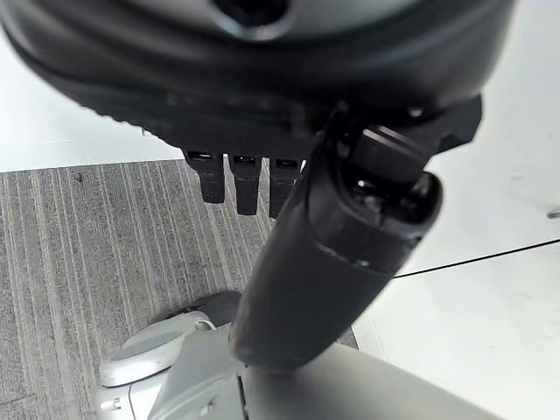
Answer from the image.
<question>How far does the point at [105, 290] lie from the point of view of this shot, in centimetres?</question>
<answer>Around 53.5cm.</answer>
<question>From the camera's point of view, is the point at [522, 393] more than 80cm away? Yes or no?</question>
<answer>No.</answer>
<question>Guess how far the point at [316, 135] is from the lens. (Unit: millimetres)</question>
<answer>Around 60mm.</answer>
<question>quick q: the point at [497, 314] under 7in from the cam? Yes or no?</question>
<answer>No.</answer>
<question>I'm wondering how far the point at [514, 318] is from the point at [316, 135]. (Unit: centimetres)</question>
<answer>Around 44.3cm.</answer>
